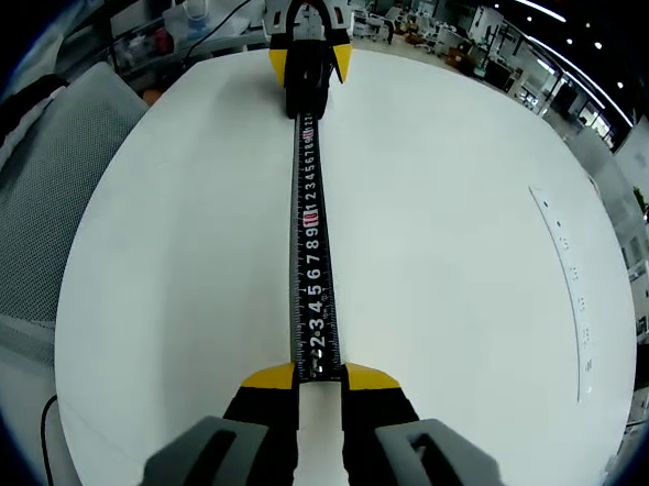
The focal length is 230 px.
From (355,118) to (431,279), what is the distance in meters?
0.20

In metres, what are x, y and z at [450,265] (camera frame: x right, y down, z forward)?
(0.098, 0.017, 0.162)

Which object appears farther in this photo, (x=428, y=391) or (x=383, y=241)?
(x=383, y=241)

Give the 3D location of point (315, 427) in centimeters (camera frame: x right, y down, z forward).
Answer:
(-0.6, 10.8, 10.6)

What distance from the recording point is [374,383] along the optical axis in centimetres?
7.9

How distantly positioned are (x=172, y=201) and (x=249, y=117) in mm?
135

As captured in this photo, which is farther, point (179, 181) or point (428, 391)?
point (179, 181)

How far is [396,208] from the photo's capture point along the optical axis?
18.3 cm

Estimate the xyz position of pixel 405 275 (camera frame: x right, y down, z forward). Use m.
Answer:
(0.057, 0.022, 0.156)

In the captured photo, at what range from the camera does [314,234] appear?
5.91 inches

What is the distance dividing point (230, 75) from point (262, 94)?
132mm

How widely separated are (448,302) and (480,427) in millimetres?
107

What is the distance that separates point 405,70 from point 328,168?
0.38 m

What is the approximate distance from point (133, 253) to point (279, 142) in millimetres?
171

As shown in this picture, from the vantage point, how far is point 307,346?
0.12 m

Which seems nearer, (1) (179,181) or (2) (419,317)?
(2) (419,317)

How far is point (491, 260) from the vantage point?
0.549ft

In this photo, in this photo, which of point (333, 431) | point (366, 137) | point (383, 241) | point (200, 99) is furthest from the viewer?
point (200, 99)

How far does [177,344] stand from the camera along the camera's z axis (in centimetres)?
12.1

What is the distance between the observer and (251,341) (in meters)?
0.13

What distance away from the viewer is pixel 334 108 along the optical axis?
9.86 inches

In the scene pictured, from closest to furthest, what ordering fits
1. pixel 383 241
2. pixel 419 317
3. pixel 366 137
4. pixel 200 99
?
pixel 419 317 → pixel 383 241 → pixel 366 137 → pixel 200 99

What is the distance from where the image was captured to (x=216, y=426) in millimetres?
46
